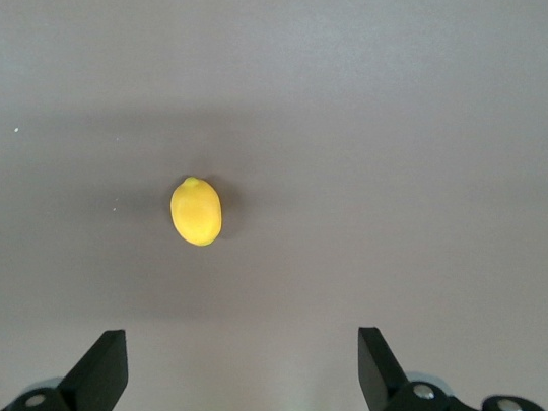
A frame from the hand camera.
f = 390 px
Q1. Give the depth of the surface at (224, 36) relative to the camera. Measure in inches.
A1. I'd estimate 18.2 in.

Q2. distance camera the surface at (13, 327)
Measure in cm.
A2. 59.2 cm.

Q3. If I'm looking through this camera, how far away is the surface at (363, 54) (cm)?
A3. I'd say 47.0 cm.

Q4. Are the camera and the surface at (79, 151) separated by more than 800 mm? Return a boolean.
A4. false

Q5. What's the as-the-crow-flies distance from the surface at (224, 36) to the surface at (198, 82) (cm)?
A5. Just about 6.4 cm.

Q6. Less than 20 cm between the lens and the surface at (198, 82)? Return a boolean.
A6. false

